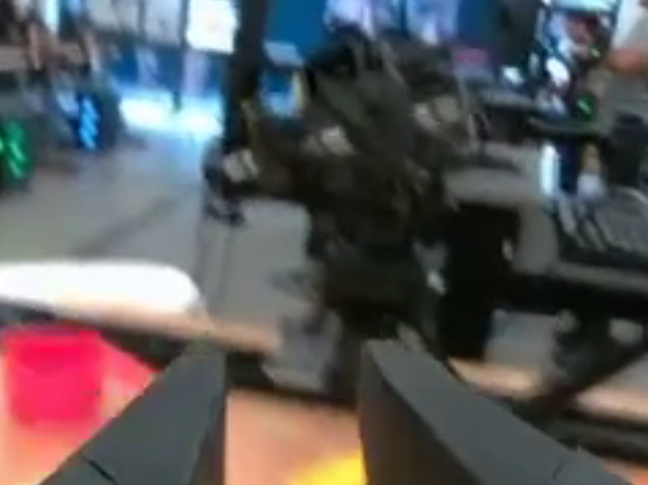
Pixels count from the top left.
For point (50, 90) and point (85, 234), which is farther from the camera?
point (50, 90)
what is distance of point (177, 74) to the camera
In feet, please.
19.7
How far away from the viewer does point (630, 410) sit? In feet, please.
2.8
